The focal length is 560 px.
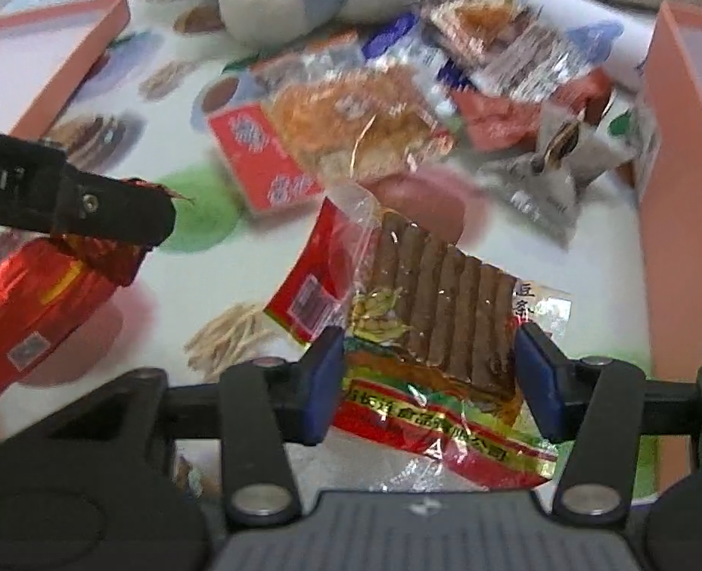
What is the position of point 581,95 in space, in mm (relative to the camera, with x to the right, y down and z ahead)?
(168, -137, 369)

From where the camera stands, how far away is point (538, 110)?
1.287 feet

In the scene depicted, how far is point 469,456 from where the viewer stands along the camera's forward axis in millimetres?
141

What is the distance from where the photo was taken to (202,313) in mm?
314

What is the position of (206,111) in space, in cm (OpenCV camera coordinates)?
(-12.2, -13.9, 43.7)

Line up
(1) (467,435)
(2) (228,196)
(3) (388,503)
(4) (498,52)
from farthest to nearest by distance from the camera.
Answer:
(4) (498,52) > (2) (228,196) > (1) (467,435) > (3) (388,503)

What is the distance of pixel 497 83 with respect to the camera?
16.38 inches

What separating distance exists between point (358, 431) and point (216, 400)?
0.061 meters

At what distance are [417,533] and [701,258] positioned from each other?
225mm

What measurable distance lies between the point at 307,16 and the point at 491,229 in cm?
26.2

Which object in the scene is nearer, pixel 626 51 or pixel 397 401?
pixel 397 401

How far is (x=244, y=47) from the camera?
1.620ft

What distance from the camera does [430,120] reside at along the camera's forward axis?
0.390 metres

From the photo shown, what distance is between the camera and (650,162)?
1.044 feet

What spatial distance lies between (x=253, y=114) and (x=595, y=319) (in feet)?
0.883

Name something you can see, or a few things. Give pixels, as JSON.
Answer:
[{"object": "clear stick-snack pouch", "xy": [431, 311]}]

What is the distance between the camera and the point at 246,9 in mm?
437

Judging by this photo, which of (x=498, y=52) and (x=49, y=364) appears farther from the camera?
(x=498, y=52)
